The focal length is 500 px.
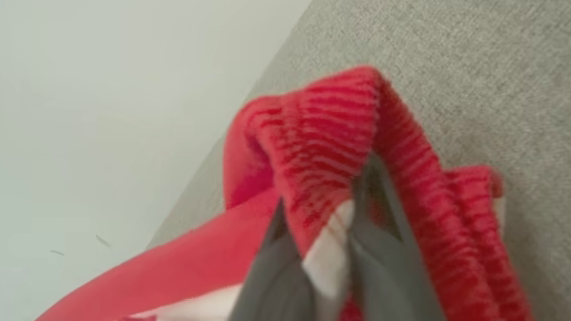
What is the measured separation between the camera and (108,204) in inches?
19.11

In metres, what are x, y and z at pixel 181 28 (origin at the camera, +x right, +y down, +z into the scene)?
(-0.080, -0.103, 0.403)

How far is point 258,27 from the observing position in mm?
404

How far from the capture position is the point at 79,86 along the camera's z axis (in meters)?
0.424

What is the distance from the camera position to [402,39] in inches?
6.61

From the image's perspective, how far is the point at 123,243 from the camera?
0.511 metres

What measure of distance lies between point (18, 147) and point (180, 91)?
14.6 cm

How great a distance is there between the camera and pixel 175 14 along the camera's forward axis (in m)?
0.397

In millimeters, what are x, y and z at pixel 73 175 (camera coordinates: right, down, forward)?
(-185, 13, 468)

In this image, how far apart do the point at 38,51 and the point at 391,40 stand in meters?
0.327

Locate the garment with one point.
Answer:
[315,135]

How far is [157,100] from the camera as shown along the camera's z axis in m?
0.434

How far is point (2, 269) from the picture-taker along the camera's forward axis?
0.518m

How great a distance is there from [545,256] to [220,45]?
356 mm

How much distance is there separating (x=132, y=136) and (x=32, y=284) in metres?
0.203
